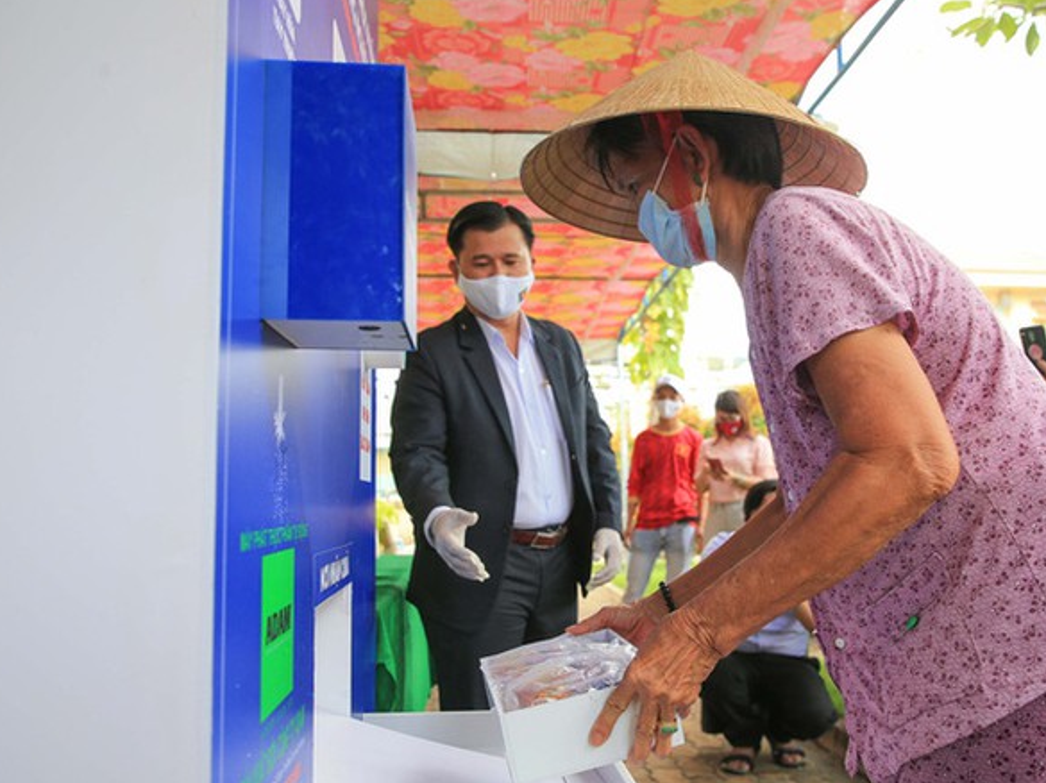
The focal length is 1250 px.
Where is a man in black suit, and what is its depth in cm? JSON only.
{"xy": [499, 463], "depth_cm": 255.6}
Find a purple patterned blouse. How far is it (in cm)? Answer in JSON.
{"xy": [989, 531], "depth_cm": 136.0}
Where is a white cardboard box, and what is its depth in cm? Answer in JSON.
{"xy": [564, 737], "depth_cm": 133.1}
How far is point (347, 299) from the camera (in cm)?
135.6
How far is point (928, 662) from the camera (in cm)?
137.0
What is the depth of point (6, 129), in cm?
112.9
